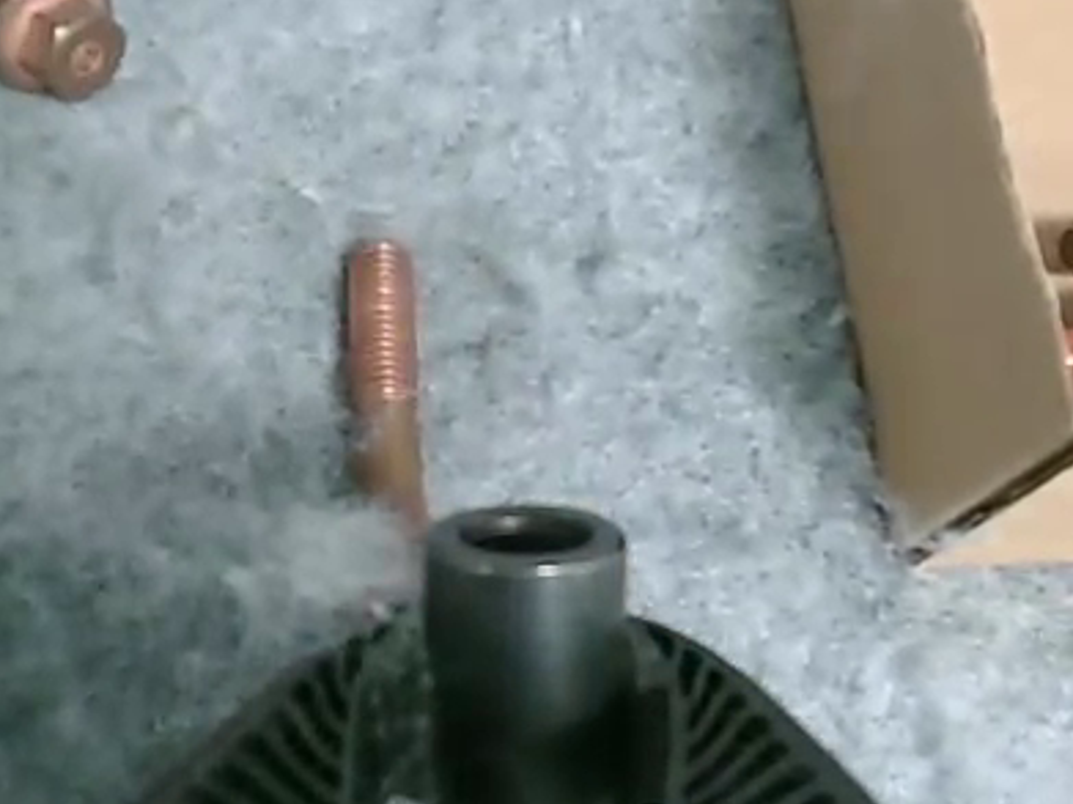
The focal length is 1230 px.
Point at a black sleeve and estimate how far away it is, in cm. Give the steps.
Location: (525, 723)
Opposite edges: (428, 719), (623, 715)
Apparent size = sqrt((623 - 428)**2 + (719 - 715)**2) = 195 px
True size ~ 1.8 cm
Distance = focal length * true size / apparent size = 1230 * 1.8 / 195 = 11.4 cm
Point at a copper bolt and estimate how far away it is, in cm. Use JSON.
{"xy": [382, 396], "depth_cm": 16.9}
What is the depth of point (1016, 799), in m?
0.168
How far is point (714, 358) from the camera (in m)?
0.187
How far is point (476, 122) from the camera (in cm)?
19.7
